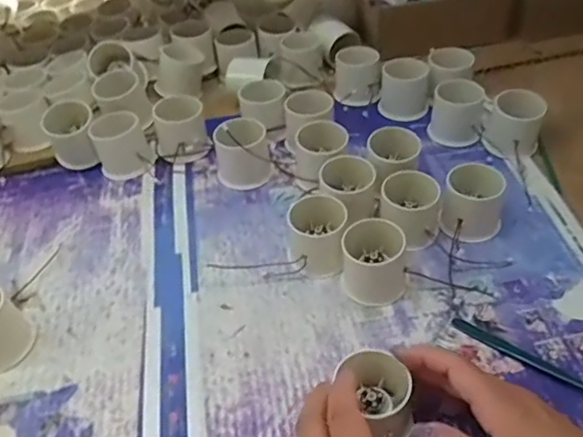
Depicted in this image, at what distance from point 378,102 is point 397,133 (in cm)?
14.1

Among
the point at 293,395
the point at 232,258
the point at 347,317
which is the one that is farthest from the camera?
the point at 232,258

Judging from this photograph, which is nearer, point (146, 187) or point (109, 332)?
point (109, 332)

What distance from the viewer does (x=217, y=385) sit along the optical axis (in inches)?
16.99

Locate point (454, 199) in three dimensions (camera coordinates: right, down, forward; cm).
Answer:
(14.4, -1.7, 50.4)

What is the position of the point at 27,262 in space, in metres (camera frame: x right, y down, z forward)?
(-0.240, 0.041, 0.536)

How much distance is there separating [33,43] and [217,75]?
0.23m

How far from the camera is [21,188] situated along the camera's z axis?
629 millimetres

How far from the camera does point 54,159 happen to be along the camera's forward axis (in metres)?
0.65

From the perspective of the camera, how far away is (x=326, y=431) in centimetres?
31.9

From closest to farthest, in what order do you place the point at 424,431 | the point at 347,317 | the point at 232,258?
the point at 424,431, the point at 347,317, the point at 232,258

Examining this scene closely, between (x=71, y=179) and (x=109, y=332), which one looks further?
(x=71, y=179)

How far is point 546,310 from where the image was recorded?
45.3cm

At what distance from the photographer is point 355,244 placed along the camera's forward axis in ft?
1.62

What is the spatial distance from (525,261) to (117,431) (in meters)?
0.36

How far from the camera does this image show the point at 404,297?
18.70 inches

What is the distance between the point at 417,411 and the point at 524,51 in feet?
1.74

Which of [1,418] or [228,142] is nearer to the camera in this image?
[1,418]

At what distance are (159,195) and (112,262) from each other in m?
0.09

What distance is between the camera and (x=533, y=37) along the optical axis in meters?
0.87

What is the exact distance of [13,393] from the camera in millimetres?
441

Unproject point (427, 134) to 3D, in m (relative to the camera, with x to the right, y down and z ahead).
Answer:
(0.151, -0.093, 0.631)

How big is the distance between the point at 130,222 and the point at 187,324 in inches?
5.44
